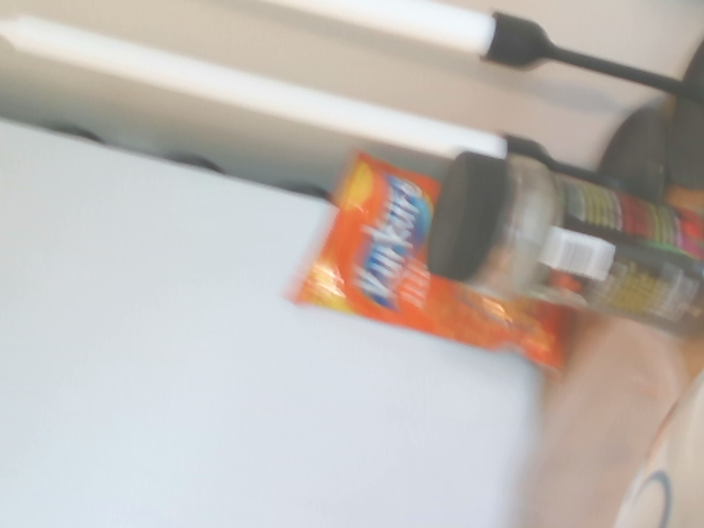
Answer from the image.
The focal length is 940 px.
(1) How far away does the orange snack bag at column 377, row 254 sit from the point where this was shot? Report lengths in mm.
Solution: 676 mm
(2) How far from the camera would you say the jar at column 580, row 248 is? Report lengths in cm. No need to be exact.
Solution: 43 cm
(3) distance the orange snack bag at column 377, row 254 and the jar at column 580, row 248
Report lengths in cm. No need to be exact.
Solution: 26 cm
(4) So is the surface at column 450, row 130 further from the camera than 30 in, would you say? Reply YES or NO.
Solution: NO
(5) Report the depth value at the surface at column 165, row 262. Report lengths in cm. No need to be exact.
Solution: 68 cm
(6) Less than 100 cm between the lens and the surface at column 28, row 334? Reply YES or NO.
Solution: YES
